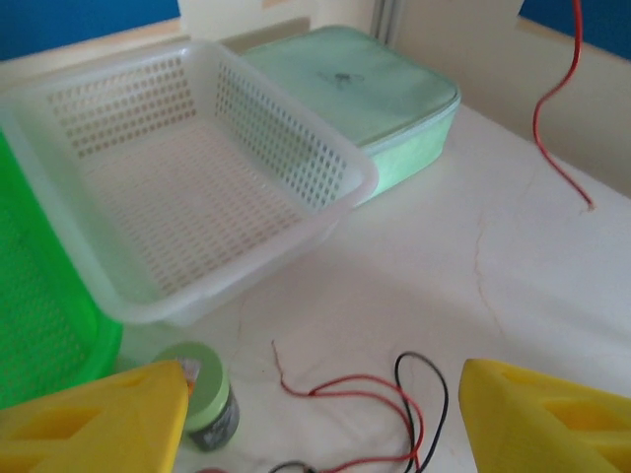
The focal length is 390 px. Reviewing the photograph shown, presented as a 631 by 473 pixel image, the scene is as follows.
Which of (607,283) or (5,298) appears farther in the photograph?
(607,283)

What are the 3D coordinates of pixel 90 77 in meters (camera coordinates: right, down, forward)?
(-0.261, -0.183, 0.444)

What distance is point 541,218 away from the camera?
489 millimetres

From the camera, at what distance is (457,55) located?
672 millimetres

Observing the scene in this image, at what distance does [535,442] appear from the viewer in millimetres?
63

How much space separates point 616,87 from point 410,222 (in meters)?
0.35

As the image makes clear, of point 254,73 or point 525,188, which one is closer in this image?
point 254,73

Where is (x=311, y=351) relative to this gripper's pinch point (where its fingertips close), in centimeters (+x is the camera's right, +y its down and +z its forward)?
(-0.6, 7.3, 26.9)

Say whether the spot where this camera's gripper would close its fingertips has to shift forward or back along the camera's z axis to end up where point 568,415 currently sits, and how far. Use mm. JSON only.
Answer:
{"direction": "back", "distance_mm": 22}

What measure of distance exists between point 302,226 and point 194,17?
37.3cm

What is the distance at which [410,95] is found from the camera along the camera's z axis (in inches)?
19.26

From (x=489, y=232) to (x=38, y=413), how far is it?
1.574ft

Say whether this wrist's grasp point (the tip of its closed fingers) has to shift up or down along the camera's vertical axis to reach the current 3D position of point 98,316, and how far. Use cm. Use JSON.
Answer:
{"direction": "down", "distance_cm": 2.2}

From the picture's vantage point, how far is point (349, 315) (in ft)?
1.27

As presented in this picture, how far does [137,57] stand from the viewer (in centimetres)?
48.3

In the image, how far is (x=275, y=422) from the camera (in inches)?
12.70

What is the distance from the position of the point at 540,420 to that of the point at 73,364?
0.38 meters

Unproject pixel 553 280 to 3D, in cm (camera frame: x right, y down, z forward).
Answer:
(26.6, 5.0, 43.0)

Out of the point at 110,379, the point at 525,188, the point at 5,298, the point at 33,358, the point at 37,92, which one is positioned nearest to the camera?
the point at 110,379

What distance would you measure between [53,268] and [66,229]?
0.12 m

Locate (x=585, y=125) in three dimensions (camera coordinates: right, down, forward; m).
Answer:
(0.402, -0.165, 0.573)

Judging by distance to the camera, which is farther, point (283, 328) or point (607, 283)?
point (607, 283)

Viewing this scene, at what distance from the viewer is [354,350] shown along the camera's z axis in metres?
0.37

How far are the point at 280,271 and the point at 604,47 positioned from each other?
52.3cm

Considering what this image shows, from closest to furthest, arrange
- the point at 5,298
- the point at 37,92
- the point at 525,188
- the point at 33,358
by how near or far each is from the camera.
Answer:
the point at 33,358 < the point at 5,298 < the point at 37,92 < the point at 525,188

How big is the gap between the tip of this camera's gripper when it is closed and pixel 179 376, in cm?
3.4

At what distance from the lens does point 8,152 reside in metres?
0.40
